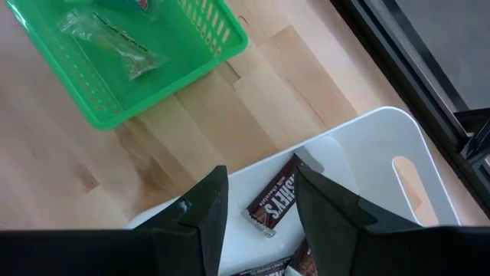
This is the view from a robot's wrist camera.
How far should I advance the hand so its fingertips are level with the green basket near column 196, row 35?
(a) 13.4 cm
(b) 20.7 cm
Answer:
a
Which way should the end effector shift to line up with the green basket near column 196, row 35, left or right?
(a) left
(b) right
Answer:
a
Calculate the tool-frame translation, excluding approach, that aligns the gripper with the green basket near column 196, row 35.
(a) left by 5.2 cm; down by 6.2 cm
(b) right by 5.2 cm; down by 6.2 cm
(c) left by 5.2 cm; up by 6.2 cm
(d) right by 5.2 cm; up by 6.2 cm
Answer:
c
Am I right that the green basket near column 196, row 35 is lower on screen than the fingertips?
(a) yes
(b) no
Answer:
b
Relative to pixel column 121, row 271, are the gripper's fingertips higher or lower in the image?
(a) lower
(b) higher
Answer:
b
